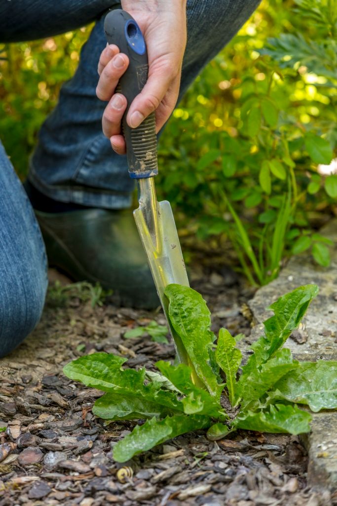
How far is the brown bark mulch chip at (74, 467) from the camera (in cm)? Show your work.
Opposite edges: (59, 462), (90, 470)
Physical size ≈ 2.7 cm
Size in the image = √((90 − 59)² + (470 − 462)²) = 32 px
Focal length ≈ 1400 px
Distance = focal length × physical size ÷ size in the image = 1400 × 2.7 ÷ 32 = 118.1 cm
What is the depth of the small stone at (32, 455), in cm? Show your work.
Opposite edges: (18, 456), (42, 456)
Physical size ≈ 2.0 cm
Size in the image = 42 − 18 = 24 px
Distance = focal length × physical size ÷ size in the image = 1400 × 2.0 ÷ 24 = 116.7 cm
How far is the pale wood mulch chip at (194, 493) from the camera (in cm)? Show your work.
Opposite edges: (177, 496), (211, 486)
Physical size ≈ 2.8 cm
Size in the image = √((211 − 177)² + (496 − 486)²) = 35 px
Distance = focal length × physical size ÷ size in the image = 1400 × 2.8 ÷ 35 = 112.0 cm
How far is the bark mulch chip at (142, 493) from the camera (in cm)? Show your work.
Opposite edges: (125, 496), (156, 490)
Physical size ≈ 2.5 cm
Size in the image = √((156 − 125)² + (496 − 490)²) = 32 px
Distance = focal length × physical size ÷ size in the image = 1400 × 2.5 ÷ 32 = 109.4 cm
